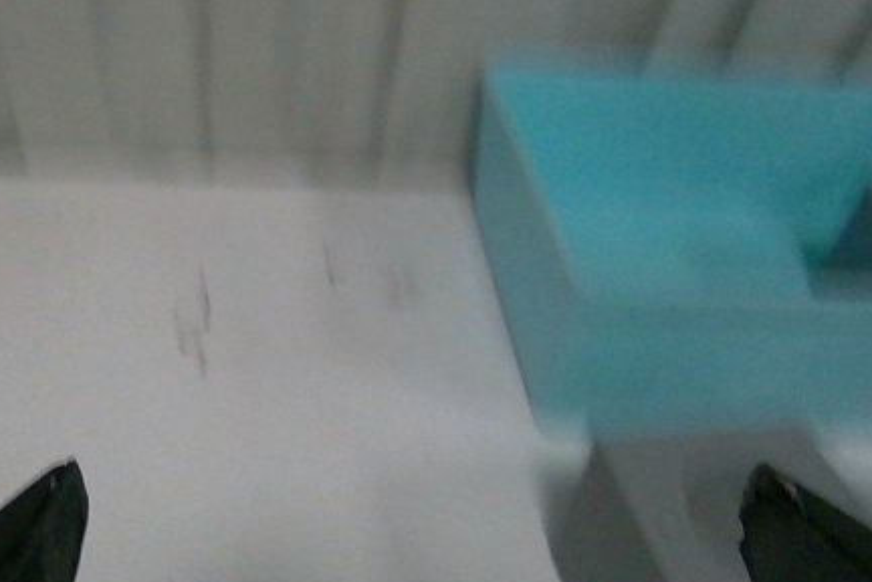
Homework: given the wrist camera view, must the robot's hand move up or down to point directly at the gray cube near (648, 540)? down
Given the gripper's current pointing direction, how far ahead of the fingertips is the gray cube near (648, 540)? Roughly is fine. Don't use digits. one hundred twenty-one millimetres
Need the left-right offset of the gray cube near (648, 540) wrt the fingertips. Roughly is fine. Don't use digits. one hundred four millimetres right
